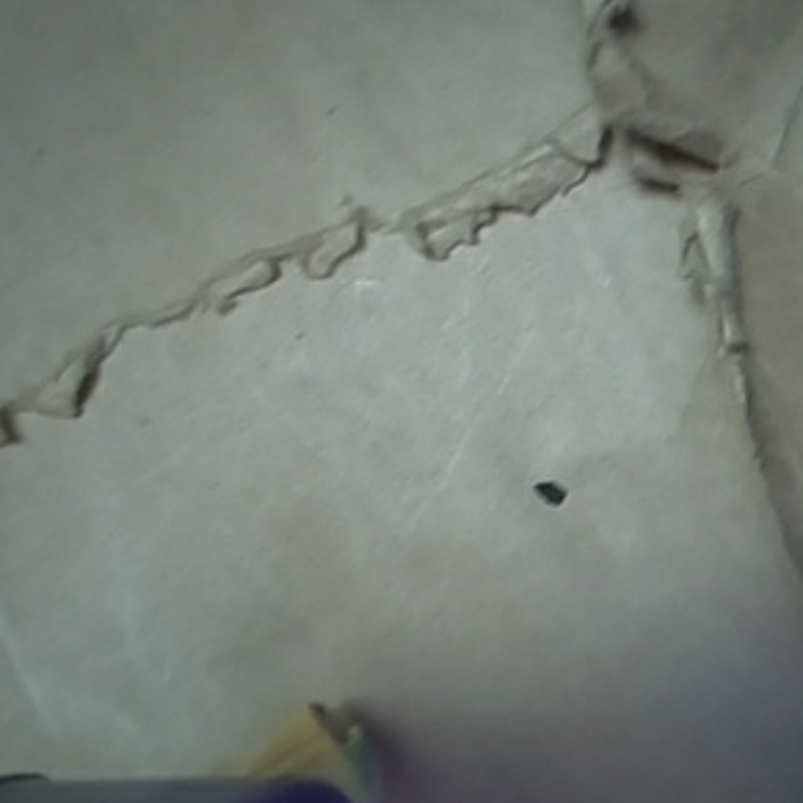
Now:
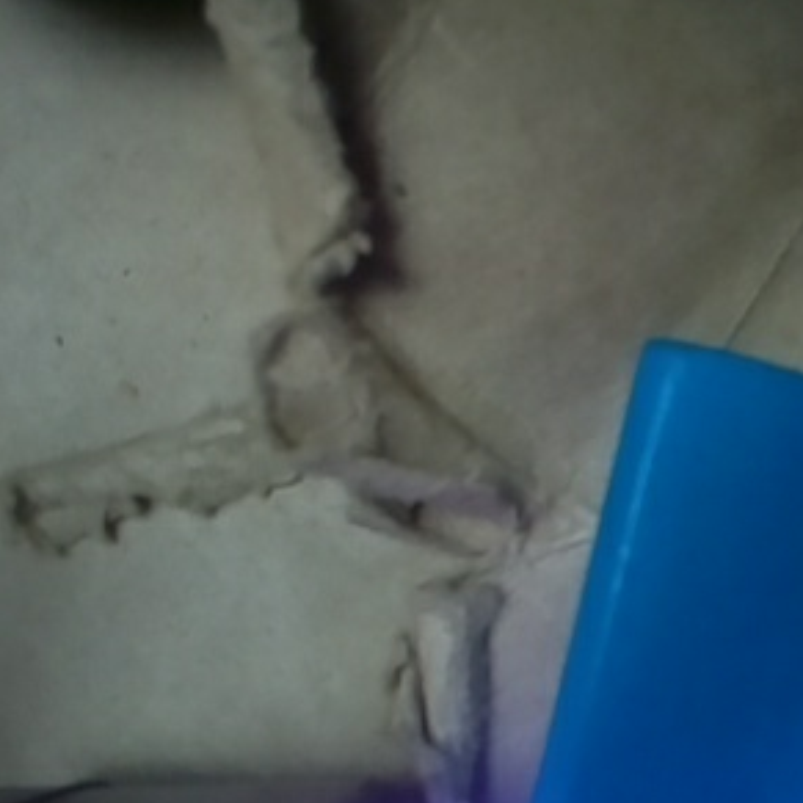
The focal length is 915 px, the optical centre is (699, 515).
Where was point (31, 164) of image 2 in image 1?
[370, 30]
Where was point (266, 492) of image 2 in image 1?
[566, 191]
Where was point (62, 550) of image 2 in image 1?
[444, 255]
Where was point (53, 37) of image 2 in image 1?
out of view
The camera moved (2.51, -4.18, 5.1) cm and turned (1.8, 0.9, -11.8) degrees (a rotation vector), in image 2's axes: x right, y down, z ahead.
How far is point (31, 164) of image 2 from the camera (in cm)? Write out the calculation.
In image 1: (370, 30)
Lens distortion: too large to triangulate
Depth by eye: about 7.6 cm
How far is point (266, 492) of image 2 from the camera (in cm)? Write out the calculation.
In image 1: (566, 191)
Lens distortion: small
Corrected for the turn = (566, 191) rotated by (-1.8, -0.9, 11.8) degrees = (619, 201)
Parallax in x = 619 - 266 = 353 px
Pixels from centre = 619 - 699 = -80 px
Depth = (focal length * move right - pixels from centre * move ahead) / parallax = (915 * 2.51 - (-80) * 5.1) / 353 = (2296.65 - (-408)) / 353 = 2704.65 / 353 = 7.7 cm
